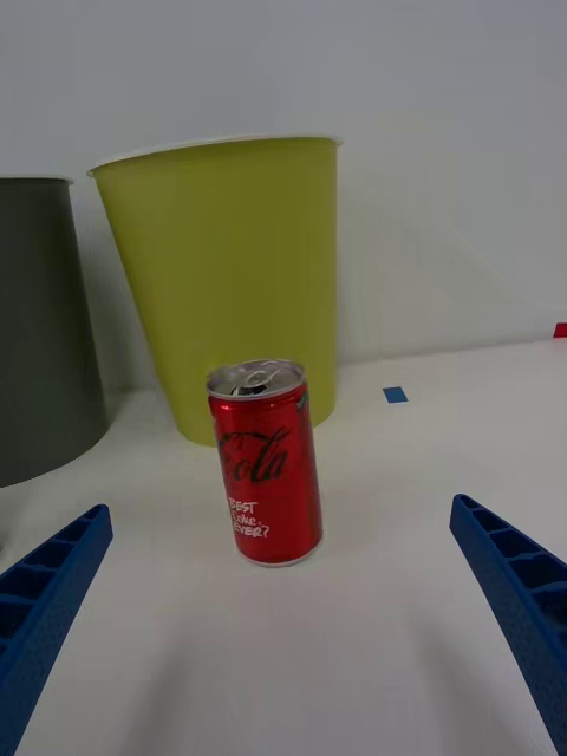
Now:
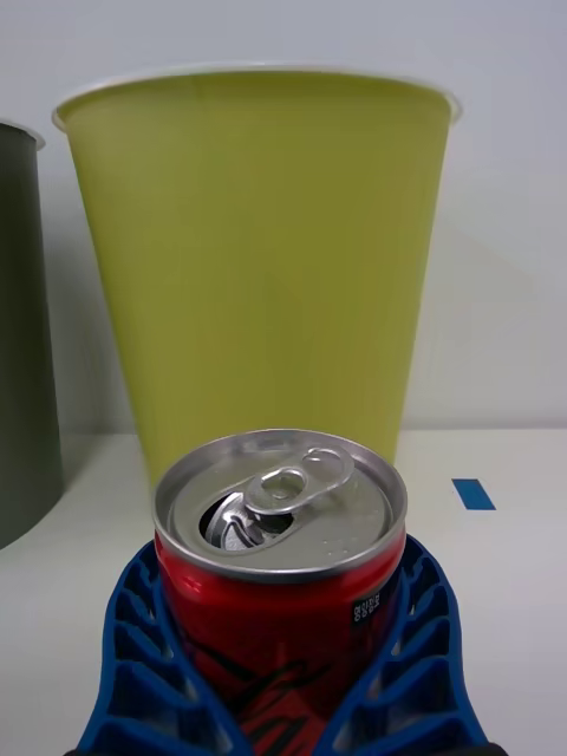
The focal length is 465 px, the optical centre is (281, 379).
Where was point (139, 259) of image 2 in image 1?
[150, 255]
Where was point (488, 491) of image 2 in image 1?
[405, 392]
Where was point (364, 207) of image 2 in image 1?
[279, 209]
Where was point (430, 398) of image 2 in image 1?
[371, 337]
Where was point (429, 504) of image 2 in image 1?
[364, 404]
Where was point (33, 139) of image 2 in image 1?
[67, 182]
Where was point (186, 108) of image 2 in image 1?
[169, 167]
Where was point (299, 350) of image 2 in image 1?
[253, 299]
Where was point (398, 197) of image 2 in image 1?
[300, 201]
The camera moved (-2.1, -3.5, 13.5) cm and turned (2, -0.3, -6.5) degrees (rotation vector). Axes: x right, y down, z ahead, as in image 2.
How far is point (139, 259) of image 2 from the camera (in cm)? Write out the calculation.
In image 1: (150, 255)
Lens distortion: small
Corrected for the turn = (150, 255) rotated by (-2, 0.3, 6.5) degrees = (168, 259)
Shift in x = 168 - 139 = 29 px
Pixels from centre = 168 - 281 = -113 px
Depth = (focal length × move right - pixels from centre × move ahead) / shift = (465 × (-2.1) - (-113) × 13.5) / 29 = (-976.5 - (-1525.5)) / 29 = 549 / 29 = 18.9 cm
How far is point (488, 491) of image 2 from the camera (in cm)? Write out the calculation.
In image 1: (405, 392)
Lens distortion: small
Corrected for the turn = (405, 392) rotated by (-2, 0.3, 6.5) degrees = (405, 422)
Shift in x = 405 - 488 = -83 px
Pixels from centre = 405 - 281 = 124 px
Depth = (focal length × move right - pixels from centre × move ahead) / shift = (465 × (-2.1) - 124 × 13.5) / (-83) = (-976.5 - 1674) / (-83) = -2650.5 / (-83) = 31.9 cm
